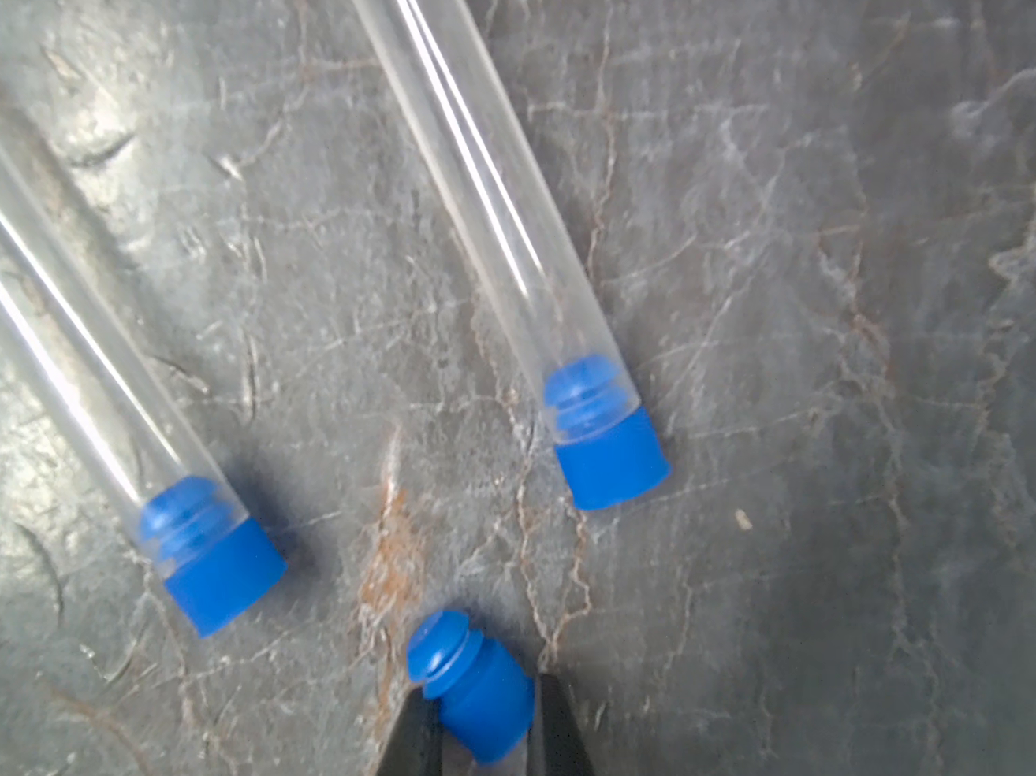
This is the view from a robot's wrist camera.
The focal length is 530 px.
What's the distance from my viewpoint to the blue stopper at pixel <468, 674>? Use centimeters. Around 8.8cm.
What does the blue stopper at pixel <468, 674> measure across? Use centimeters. The blue stopper at pixel <468, 674>: about 1.4cm.
